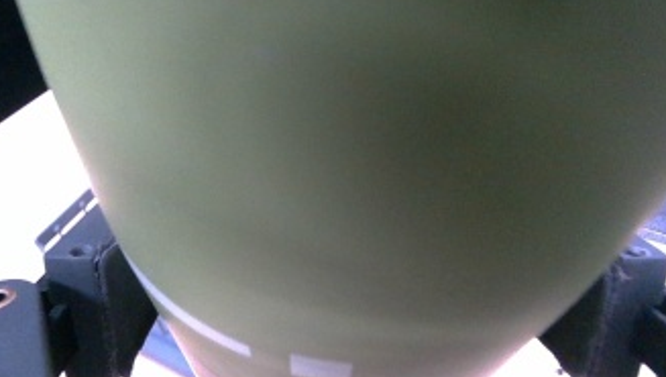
The z-distance from the camera to pixel (90, 276) is 6.7cm.
distance from pixel (45, 151) to pixel (49, 104) is roughly 8.8cm
Measured in 3D, the distance from pixel (129, 296) to pixel (90, 276) is 1.1cm.
The camera is separated from pixel (45, 151) by 42.7cm.
